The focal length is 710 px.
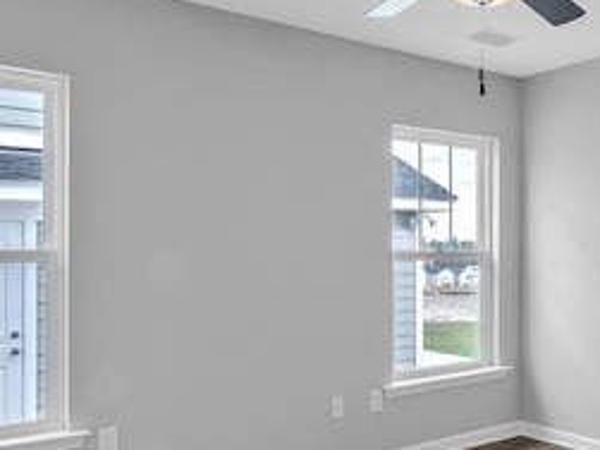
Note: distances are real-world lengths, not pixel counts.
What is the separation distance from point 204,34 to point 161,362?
5.50 ft

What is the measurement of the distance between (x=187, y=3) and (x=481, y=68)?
197 cm

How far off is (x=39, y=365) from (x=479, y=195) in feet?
9.75

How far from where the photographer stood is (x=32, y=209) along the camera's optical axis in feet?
11.4

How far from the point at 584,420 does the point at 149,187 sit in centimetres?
306

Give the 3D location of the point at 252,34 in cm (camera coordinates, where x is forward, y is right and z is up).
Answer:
(397, -22, 101)

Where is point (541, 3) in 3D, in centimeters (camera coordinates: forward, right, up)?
(251, 88, 80)

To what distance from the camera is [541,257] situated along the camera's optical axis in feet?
15.7

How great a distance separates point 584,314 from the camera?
4.43 meters

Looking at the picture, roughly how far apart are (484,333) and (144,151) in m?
2.62

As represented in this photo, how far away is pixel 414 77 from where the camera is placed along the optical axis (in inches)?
178

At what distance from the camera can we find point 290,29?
13.4ft

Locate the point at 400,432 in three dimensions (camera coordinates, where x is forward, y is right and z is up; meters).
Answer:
(4.31, 0.64, -1.30)

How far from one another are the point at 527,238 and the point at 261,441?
93.5 inches

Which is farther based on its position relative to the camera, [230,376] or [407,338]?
[407,338]

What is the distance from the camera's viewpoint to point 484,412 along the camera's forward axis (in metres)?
4.67

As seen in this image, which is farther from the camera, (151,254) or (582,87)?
(582,87)

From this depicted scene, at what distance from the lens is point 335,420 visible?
4090 millimetres

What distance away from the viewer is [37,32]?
345 cm

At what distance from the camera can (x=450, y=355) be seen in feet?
15.5

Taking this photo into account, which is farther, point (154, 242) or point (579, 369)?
point (579, 369)
